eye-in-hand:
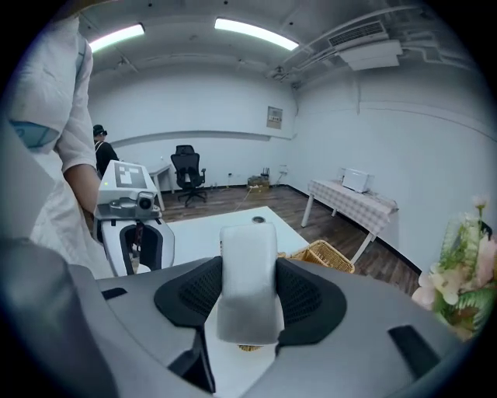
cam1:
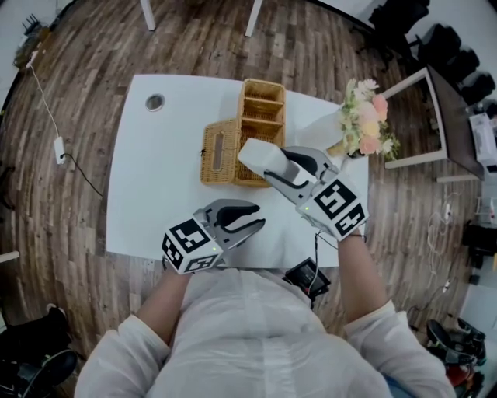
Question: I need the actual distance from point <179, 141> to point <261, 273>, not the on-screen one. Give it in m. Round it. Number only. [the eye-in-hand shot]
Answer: 2.8

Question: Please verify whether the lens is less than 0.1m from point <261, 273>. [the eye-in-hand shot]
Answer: yes

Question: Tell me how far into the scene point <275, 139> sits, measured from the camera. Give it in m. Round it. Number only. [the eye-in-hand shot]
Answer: 2.8

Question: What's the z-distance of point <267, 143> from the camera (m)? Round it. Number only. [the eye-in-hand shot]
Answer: 2.7

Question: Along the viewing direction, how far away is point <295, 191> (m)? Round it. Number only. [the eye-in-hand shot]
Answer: 3.0

